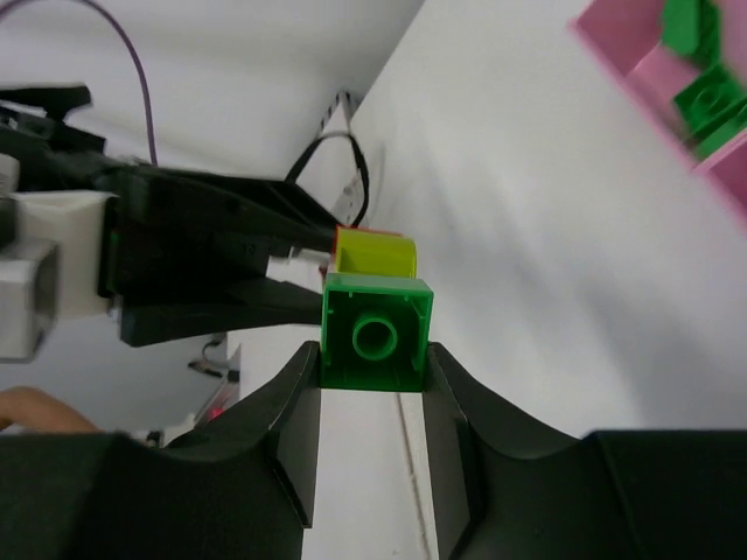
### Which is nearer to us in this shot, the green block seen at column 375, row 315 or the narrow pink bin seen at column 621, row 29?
the green block

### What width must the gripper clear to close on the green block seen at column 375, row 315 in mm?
32mm

